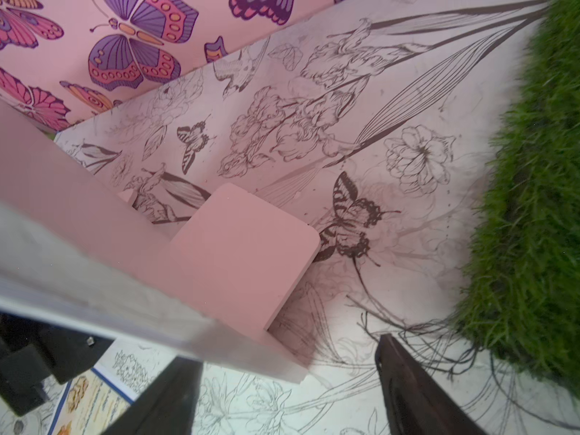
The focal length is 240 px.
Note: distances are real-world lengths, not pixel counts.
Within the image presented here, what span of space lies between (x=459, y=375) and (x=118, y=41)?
64.3 centimetres

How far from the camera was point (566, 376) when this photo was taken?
124 mm

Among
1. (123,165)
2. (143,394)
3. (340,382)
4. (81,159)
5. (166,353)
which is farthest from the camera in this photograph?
(81,159)

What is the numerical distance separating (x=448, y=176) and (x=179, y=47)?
484mm

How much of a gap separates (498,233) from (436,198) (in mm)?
53

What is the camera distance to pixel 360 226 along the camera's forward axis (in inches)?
8.47

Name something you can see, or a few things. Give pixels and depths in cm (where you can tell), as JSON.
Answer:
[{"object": "pink rack", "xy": [243, 249]}, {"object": "green grass mat", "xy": [570, 187], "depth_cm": 14.0}]

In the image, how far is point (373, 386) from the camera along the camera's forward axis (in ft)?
0.570

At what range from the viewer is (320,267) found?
0.219 metres

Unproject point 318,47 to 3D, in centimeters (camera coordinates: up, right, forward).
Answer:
(20.9, 3.7, 31.7)

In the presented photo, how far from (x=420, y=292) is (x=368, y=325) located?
0.147ft

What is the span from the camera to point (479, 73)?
0.704ft

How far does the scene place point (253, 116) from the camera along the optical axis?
0.327 metres

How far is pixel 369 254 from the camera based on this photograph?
20.4 cm

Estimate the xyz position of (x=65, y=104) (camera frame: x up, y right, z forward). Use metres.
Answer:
(0.256, -0.546, 0.593)

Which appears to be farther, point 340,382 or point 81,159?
point 81,159

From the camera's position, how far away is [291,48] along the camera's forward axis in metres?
0.340

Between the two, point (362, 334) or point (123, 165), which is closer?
point (362, 334)
